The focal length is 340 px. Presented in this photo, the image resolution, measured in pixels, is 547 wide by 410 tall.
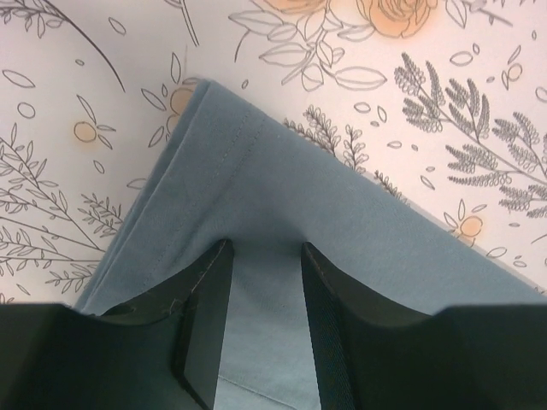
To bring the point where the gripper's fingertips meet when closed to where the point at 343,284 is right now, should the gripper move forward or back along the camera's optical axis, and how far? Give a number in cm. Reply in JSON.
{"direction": "back", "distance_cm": 5.6}

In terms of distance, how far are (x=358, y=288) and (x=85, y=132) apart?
0.384 feet

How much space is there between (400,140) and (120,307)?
0.397 ft

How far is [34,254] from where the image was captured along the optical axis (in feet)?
0.488

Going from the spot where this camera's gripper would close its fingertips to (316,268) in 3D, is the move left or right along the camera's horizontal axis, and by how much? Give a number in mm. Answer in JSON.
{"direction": "right", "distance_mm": 17}

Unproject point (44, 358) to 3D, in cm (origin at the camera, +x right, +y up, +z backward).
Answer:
(-2.2, -1.5, -3.3)

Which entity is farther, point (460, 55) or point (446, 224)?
point (446, 224)

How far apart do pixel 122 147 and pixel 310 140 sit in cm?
7.6

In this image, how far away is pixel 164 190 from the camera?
0.141 m

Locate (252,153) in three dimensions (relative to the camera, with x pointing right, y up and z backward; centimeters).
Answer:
(-0.6, 2.2, -13.7)

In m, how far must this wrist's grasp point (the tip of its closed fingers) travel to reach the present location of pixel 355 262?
0.044

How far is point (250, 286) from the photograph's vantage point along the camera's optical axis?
160 millimetres

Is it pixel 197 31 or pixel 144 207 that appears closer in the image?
pixel 197 31

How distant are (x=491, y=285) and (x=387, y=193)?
7.8cm

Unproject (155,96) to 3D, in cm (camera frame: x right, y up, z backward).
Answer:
(-4.3, 4.3, -12.8)

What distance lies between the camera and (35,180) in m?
0.137

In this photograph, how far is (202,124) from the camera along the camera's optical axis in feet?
0.434

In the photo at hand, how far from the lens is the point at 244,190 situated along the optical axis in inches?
5.59

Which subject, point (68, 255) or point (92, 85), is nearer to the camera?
point (92, 85)

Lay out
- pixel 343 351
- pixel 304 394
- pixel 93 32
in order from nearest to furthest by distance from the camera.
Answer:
pixel 343 351, pixel 93 32, pixel 304 394

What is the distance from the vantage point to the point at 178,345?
2.75 inches

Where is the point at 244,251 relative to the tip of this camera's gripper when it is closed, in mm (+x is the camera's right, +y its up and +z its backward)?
(-9, -2, -4)

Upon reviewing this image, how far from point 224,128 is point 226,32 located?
35 mm

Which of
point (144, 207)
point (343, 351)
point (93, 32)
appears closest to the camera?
point (343, 351)

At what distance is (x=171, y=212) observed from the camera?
144 millimetres

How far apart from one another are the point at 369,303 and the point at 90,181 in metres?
0.120

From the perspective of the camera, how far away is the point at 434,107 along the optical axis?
0.135 m
